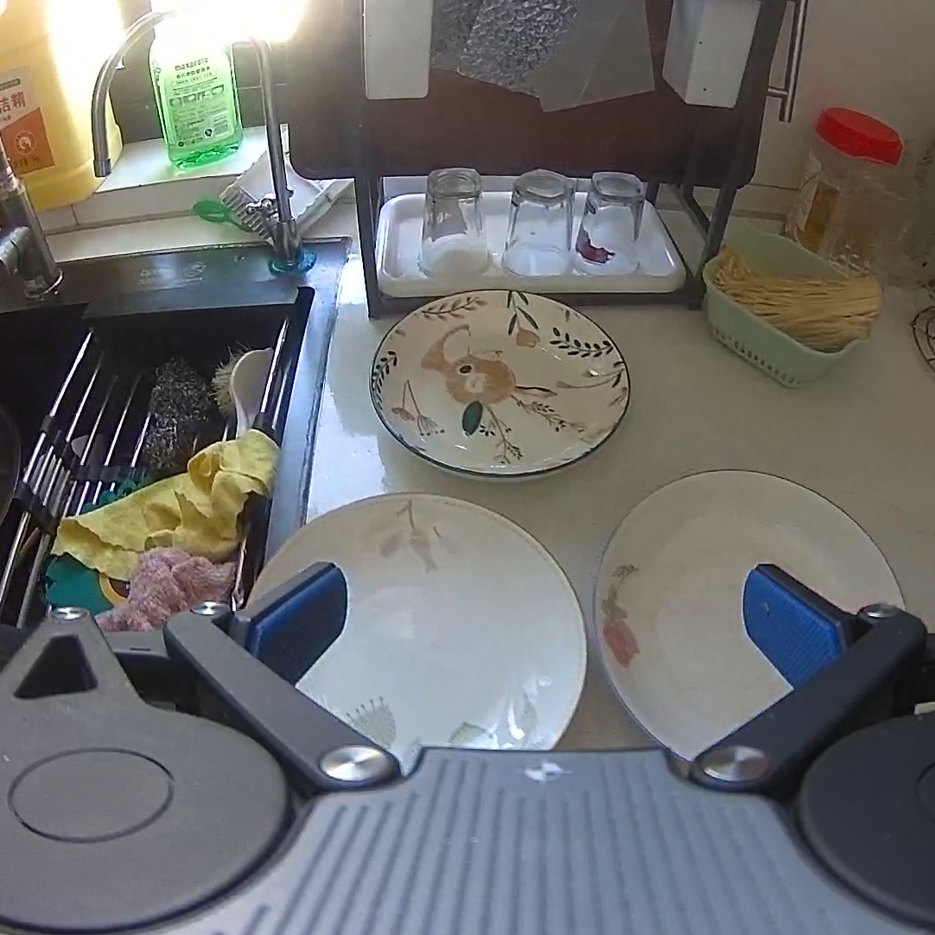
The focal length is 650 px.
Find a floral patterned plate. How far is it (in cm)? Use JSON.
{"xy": [487, 383], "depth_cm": 47.9}
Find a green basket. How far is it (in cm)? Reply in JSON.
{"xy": [771, 254], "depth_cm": 56.0}
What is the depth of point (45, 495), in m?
0.424
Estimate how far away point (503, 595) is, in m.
0.367
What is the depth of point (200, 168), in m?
0.595
